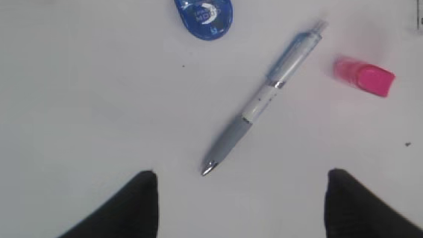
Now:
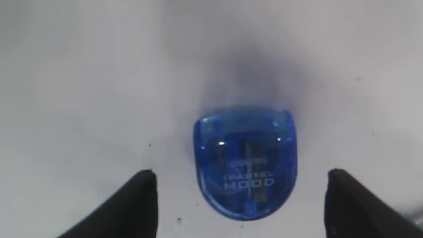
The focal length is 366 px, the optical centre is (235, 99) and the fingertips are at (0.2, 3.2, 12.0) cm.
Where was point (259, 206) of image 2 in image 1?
[217, 28]
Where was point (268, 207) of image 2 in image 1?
[222, 27]
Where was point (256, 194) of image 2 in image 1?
[214, 22]
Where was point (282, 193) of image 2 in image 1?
[227, 18]
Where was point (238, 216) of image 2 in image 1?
[209, 38]
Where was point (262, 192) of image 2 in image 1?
[217, 20]
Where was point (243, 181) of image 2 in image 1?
[205, 14]
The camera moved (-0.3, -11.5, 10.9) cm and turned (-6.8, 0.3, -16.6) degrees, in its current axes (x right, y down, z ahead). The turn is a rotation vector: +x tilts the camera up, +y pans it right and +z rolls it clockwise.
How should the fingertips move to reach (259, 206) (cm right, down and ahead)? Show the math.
In image 1: (217, 28)
Lens distortion: small
Without the rotation = (217, 28) rotated by (6.8, -0.3, 16.6) degrees = (243, -20)
Parallax in y = -20 − 206 = -226 px
Pixels from centre = -20 − 99 = -119 px
Depth = (focal length × move down − pixels from centre × move ahead) / parallax = (366 × (-11.5) − (-119) × 10.9) / (-226) = (-4209 − (-1297.1)) / (-226) = -2911.9 / (-226) = 12.9 cm
Right of the camera = (x − centre x) × depth / focal length = (259 − 235) × 12.9 / 366 = 0.8 cm
Down from the camera = (y − centre y) × depth / focal length = (206 − 99) × 12.9 / 366 = 3.8 cm
From the fingertips = (right, down, depth) − fingertips = (0.8, 3.8, 12.9) − (0.2, 3.2, 12.0) = (0.6, 0.6, 0.9) cm
Between the fingers? maybe
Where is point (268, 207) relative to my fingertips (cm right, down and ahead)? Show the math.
In image 1: (222, 27)
Lens distortion: small
Without the rotation = (222, 27) rotated by (6.8, -0.3, 16.6) degrees = (248, -20)
Parallax in y = -20 − 207 = -227 px
Pixels from centre = -20 − 99 = -119 px
Depth = (focal length × move down − pixels from centre × move ahead) / parallax = (366 × (-11.5) − (-119) × 10.9) / (-227) = (-4209 − (-1297.1)) / (-227) = -2911.9 / (-227) = 12.8 cm
Right of the camera = (x − centre x) × depth / focal length = (268 − 235) × 12.8 / 366 = 1.2 cm
Down from the camera = (y − centre y) × depth / focal length = (207 − 99) × 12.8 / 366 = 3.8 cm
From the fingertips = (right, down, depth) − fingertips = (1.2, 3.8, 12.8) − (0.2, 3.2, 12.0) = (1.0, 0.6, 0.8) cm
Between the fingers? yes
